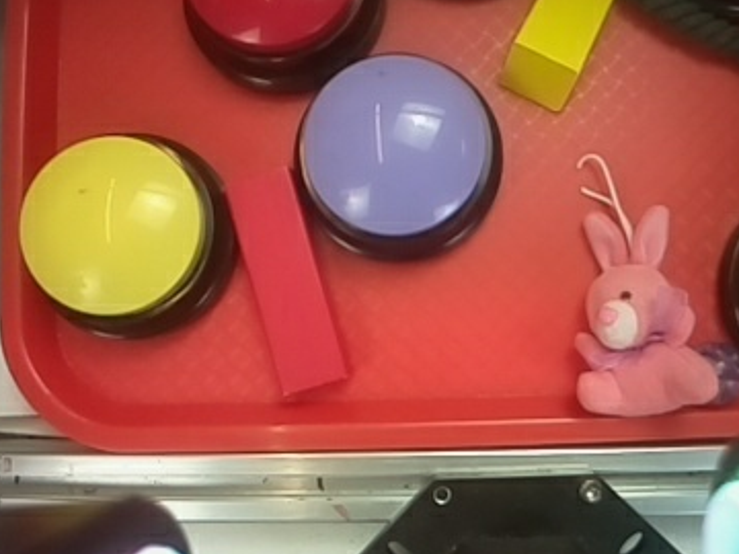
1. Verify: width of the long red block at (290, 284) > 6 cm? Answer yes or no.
No.
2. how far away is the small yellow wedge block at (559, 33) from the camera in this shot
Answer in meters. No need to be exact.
Around 0.28 m.
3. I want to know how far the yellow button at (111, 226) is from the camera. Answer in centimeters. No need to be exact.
Around 26 cm.
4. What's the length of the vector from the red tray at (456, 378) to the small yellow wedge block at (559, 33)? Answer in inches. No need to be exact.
Around 6 in.
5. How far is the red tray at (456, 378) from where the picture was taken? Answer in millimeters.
Around 289 mm.
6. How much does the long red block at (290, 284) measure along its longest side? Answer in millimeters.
Around 92 mm.
